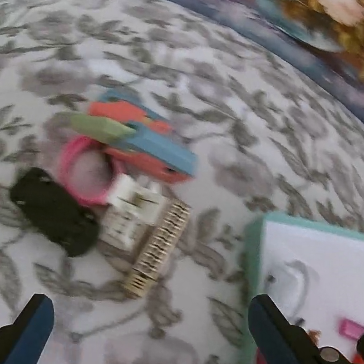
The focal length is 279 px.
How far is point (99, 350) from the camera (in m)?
0.187
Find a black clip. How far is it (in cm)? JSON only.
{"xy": [55, 217], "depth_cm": 18.3}
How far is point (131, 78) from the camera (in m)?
0.263
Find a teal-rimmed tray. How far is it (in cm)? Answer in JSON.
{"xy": [250, 274], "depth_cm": 22.2}
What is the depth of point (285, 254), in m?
0.243
